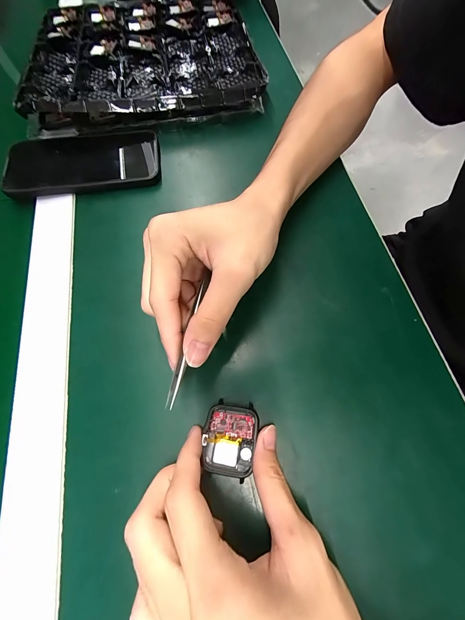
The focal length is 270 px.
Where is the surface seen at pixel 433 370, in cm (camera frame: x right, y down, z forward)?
(16.3, 4.8, 21.4)

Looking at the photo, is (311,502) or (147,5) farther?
(147,5)

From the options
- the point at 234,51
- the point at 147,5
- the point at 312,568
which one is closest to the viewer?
the point at 312,568

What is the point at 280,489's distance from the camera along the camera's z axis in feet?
0.542

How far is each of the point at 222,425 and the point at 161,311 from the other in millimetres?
93

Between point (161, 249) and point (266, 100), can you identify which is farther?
point (266, 100)

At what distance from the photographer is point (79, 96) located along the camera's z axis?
311mm

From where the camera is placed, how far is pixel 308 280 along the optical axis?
24.9cm

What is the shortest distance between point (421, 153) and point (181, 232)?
152.8 cm

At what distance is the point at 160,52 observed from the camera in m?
0.342

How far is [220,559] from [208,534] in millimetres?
12

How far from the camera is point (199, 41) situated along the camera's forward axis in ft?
1.176

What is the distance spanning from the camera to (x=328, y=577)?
0.453ft

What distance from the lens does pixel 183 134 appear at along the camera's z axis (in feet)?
1.068

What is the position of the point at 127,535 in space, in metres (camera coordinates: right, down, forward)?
(-0.056, 0.120, 0.149)

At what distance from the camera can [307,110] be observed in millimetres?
244

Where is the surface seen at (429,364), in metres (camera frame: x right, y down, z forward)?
(0.161, 0.044, 0.216)

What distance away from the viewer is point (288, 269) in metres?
0.253

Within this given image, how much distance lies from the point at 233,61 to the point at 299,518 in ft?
1.555

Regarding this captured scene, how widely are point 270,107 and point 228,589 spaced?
1.428 ft

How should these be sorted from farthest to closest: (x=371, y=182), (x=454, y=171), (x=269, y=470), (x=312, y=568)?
1. (x=371, y=182)
2. (x=454, y=171)
3. (x=269, y=470)
4. (x=312, y=568)

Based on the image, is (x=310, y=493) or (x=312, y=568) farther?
(x=310, y=493)

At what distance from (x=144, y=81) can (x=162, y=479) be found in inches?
16.79
